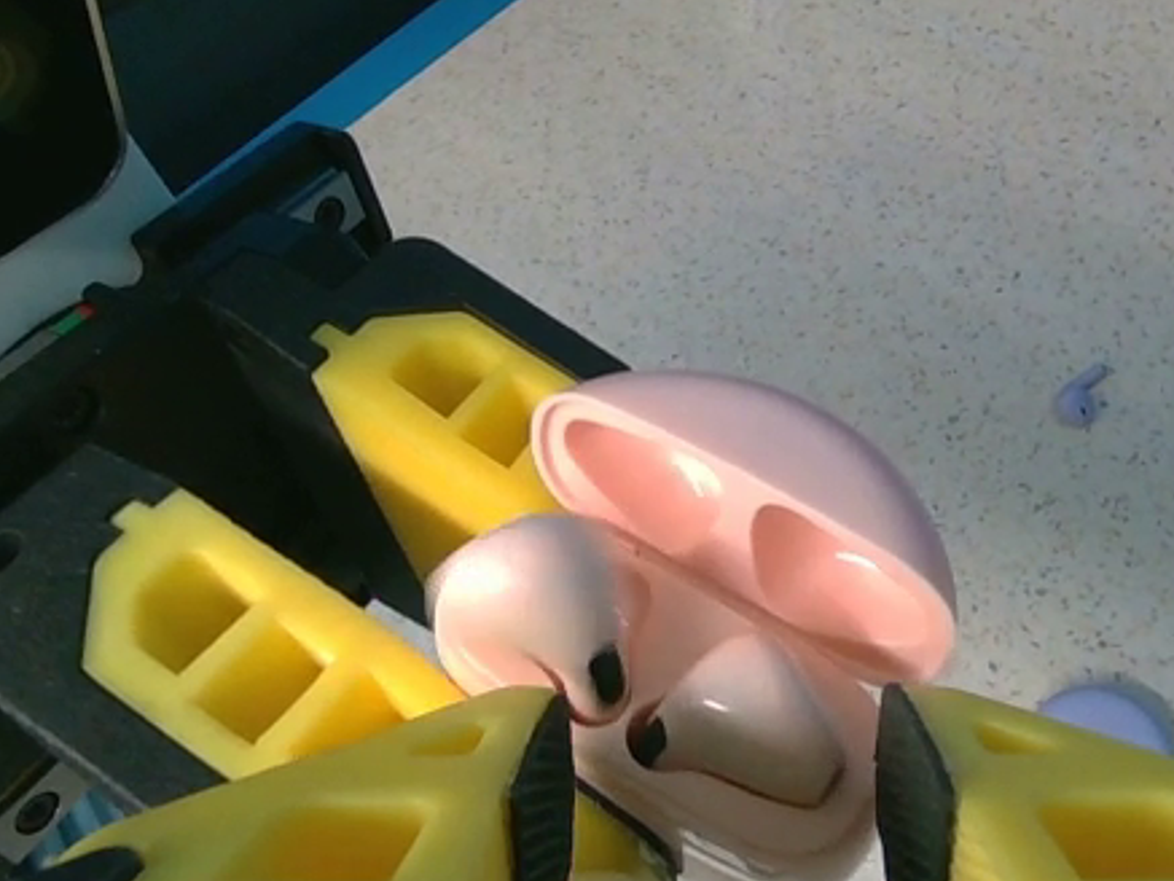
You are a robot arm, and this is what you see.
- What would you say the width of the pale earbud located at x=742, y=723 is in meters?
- 0.015m.
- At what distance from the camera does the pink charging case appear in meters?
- 0.100m.
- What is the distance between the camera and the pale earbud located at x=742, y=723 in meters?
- 0.092m.
